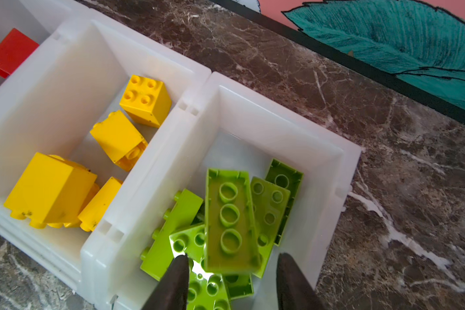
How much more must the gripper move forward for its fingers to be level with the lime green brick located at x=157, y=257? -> 0.051 m
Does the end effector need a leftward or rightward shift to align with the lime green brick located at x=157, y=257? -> left
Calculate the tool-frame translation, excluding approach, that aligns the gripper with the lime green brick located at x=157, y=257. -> left: 0.054 m; down: 0.062 m
